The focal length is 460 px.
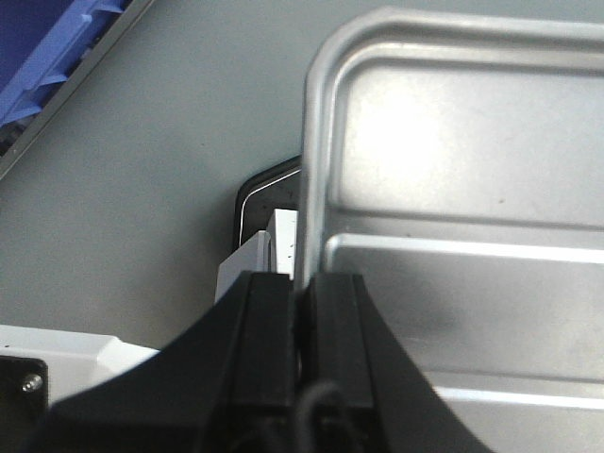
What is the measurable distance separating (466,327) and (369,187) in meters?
0.048

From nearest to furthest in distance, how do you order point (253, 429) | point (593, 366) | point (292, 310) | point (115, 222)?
point (253, 429) → point (292, 310) → point (593, 366) → point (115, 222)

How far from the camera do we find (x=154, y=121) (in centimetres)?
92.2

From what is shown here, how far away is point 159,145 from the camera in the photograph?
3.066ft

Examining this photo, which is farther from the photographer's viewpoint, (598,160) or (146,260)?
(146,260)

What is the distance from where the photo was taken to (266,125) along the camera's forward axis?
940mm

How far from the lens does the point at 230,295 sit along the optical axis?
0.337 feet

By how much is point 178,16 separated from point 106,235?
478mm

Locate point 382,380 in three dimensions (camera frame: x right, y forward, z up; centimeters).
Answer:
(1.5, 7.6, -2.9)

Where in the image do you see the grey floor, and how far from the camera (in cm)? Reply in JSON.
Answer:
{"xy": [142, 170], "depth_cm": 95.3}

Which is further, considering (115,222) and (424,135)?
(115,222)

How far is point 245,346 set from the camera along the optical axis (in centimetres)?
8.6

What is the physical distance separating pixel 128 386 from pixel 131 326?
1088mm

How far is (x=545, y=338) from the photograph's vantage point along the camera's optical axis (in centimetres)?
12.7

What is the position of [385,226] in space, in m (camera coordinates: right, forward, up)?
(0.024, 0.119, -0.005)

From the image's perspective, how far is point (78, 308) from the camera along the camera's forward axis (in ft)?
3.529

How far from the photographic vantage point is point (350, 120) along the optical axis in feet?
0.371

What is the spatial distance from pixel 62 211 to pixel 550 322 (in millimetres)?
1038
